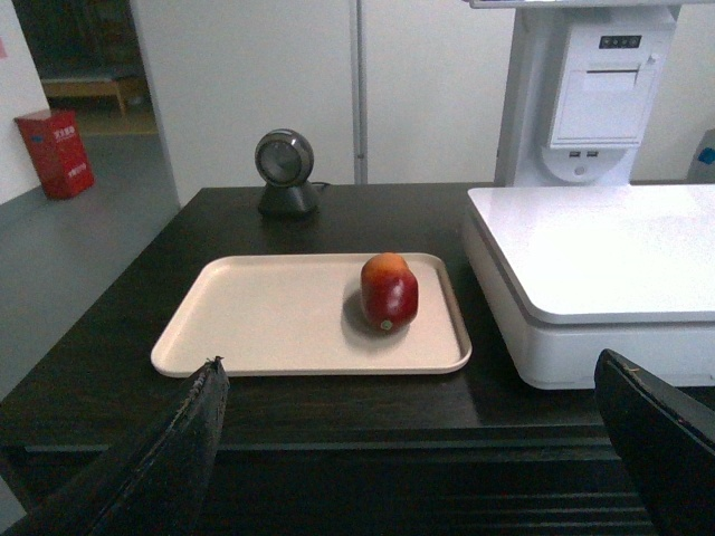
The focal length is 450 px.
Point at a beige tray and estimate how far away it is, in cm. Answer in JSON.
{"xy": [268, 325], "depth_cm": 47.4}
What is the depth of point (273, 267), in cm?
58.5
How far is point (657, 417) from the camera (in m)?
0.08
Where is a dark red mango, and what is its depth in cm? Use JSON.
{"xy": [389, 294], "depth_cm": 43.4}
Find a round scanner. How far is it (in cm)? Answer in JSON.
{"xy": [284, 170], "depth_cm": 71.2}
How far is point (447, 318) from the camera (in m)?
0.47
